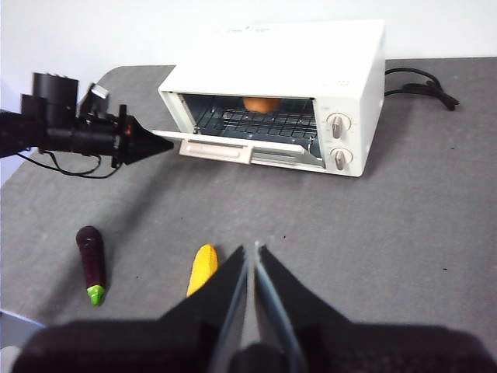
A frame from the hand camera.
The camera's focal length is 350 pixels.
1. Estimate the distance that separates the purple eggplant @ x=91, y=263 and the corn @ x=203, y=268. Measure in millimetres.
around 223 millimetres
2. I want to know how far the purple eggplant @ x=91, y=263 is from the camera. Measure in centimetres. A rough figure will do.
around 64 centimetres
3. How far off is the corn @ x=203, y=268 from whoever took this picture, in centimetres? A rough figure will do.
around 57 centimetres
